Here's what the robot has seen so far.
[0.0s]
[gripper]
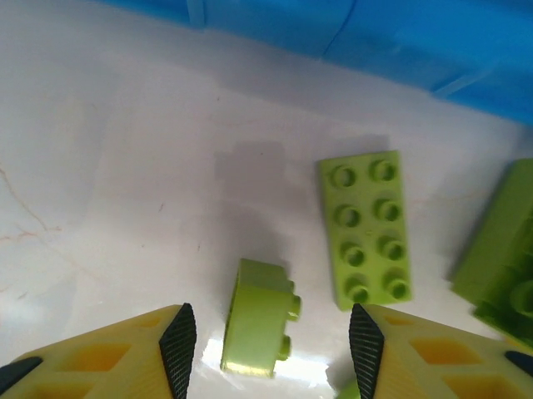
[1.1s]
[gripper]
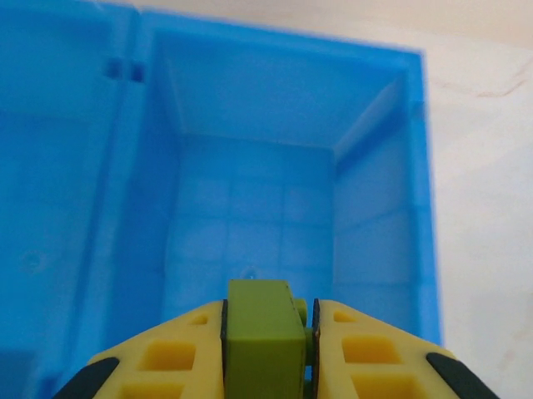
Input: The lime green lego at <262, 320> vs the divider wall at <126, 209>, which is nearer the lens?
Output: The lime green lego.
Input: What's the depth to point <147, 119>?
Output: Roughly 15.7 centimeters.
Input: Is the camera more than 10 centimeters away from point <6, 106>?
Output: Yes.
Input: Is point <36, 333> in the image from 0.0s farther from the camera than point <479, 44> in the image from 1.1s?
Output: No.
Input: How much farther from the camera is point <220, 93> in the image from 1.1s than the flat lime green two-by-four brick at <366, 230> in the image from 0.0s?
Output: 7.4 centimeters.
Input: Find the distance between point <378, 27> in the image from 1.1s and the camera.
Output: Roughly 32.2 centimeters.
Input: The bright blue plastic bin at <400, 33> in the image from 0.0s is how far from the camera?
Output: Roughly 8.4 centimeters.
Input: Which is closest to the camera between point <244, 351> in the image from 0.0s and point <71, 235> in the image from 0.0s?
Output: Point <244, 351> in the image from 0.0s.
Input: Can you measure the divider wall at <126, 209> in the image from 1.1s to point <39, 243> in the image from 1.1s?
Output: Roughly 13.5 centimeters.
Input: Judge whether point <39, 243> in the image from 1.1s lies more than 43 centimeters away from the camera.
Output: No.
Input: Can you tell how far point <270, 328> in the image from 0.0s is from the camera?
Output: Roughly 11.3 centimeters.
